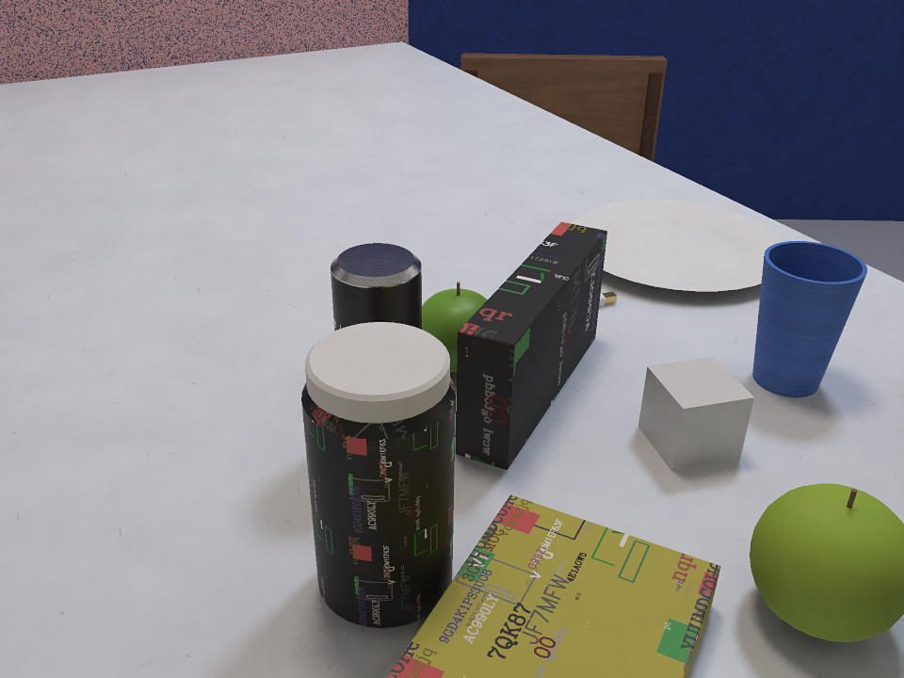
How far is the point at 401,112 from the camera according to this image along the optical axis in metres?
1.209

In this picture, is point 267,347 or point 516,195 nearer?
point 267,347

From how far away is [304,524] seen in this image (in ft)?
1.686

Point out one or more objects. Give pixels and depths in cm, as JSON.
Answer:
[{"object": "box", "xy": [526, 344], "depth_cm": 53.1}, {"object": "block", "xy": [694, 412], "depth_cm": 53.9}]

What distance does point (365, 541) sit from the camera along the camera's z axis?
0.413m

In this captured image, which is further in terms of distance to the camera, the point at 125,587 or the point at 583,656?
the point at 125,587

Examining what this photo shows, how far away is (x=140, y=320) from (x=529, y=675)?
0.462m

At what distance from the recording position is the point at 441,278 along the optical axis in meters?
0.785

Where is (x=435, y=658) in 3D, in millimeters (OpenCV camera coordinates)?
(-7, 145, 399)

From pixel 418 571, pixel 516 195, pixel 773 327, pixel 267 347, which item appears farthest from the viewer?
pixel 516 195

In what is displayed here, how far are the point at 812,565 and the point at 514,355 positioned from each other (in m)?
0.192

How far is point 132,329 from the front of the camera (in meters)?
0.702

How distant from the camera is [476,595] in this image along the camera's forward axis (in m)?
0.431

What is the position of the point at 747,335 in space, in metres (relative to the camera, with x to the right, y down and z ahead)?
(0.237, -0.003, 0.706)

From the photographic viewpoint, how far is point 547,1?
112.10 inches

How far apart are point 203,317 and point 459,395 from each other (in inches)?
10.83

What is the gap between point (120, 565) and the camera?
485 millimetres

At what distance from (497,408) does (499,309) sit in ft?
0.201
